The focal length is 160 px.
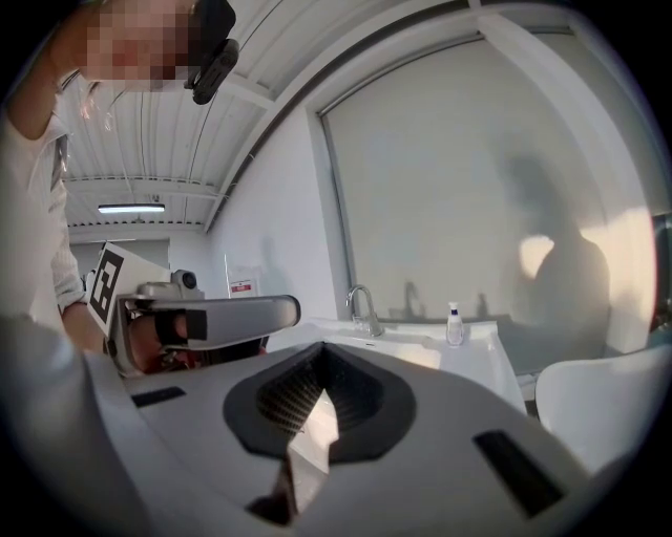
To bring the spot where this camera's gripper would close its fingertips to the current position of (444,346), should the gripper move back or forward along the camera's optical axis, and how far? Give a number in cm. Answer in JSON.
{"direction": "forward", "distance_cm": 36.5}

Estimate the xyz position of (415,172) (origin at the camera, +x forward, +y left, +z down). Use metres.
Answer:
(0.707, -0.443, -0.502)

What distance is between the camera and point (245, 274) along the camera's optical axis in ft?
4.922

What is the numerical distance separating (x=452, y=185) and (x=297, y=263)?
40.96 inches

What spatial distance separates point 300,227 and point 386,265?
63.4 cm

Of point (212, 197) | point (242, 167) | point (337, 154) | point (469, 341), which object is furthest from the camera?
point (212, 197)

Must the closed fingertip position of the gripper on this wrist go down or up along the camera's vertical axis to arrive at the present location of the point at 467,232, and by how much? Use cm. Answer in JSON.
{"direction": "up", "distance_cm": 21.3}

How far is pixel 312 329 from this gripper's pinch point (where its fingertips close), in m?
0.868

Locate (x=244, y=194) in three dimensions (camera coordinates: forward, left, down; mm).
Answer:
(1828, 1141, -962)

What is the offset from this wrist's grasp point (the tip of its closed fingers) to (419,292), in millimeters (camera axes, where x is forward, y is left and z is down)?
(627, -451, 70)

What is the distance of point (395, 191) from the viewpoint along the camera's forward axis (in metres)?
0.788

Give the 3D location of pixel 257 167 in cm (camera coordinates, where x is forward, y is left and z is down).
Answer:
(155.9, 84.5, -116.0)

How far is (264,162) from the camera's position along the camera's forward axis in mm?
1452

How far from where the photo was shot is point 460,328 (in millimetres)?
434

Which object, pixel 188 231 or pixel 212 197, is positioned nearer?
pixel 212 197

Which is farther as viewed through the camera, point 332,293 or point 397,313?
point 332,293

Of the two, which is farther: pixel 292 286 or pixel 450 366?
pixel 292 286

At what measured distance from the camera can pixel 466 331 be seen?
0.459m

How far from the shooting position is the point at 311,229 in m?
1.010

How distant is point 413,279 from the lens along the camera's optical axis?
0.756m

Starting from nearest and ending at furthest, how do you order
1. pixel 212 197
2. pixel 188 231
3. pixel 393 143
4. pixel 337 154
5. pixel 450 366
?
pixel 450 366 < pixel 393 143 < pixel 337 154 < pixel 212 197 < pixel 188 231

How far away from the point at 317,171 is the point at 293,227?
0.428m

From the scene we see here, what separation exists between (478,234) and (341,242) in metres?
0.749

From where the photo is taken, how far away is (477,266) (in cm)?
56.0

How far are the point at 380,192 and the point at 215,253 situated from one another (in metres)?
3.714

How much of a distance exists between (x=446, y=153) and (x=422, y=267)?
60.4 cm

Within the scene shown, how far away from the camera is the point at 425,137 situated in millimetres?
641
